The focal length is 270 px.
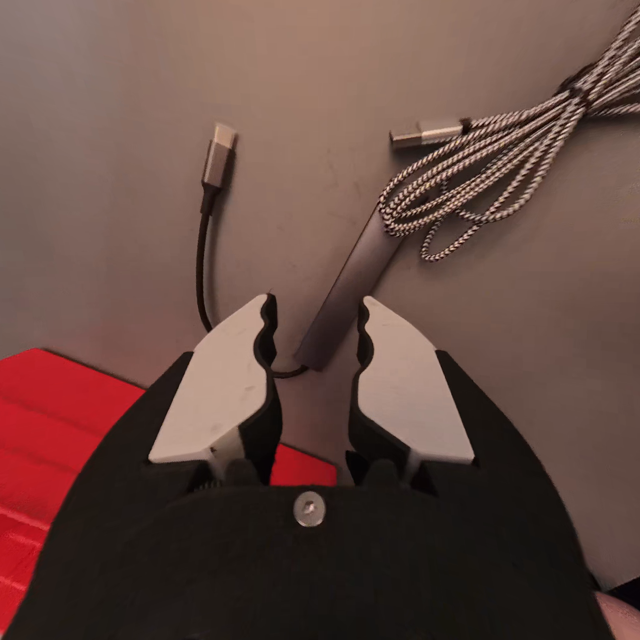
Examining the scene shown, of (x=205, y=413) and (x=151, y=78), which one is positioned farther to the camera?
(x=151, y=78)

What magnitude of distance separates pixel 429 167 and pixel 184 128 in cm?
12.8

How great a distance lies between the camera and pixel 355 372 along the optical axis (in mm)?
190

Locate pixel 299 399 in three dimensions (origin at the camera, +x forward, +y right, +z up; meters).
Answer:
(0.208, -0.015, -0.061)

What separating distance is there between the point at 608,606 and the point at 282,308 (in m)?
0.34

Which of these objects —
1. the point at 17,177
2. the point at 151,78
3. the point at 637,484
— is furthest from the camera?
the point at 637,484

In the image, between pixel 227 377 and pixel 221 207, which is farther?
pixel 221 207

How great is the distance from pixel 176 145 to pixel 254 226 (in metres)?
0.06

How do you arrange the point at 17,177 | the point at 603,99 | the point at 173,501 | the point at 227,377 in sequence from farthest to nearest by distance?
1. the point at 17,177
2. the point at 603,99
3. the point at 227,377
4. the point at 173,501

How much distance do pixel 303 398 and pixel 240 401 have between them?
5.44 inches

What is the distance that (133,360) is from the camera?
0.22 m

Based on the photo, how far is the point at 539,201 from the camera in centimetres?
13.4

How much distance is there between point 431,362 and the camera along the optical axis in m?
0.09

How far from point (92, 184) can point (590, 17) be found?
0.25 metres

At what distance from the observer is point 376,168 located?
0.457 feet

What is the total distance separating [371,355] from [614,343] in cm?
16.3

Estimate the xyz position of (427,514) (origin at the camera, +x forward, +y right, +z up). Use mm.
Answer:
(49, 19, -35)

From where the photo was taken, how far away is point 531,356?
0.548 feet

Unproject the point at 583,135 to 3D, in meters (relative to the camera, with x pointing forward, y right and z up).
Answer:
(0.122, 0.117, 0.082)

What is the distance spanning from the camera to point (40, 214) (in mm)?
177

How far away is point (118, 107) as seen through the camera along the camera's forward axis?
0.14 meters

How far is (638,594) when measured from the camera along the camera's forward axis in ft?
0.85

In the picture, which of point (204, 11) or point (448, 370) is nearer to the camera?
point (448, 370)
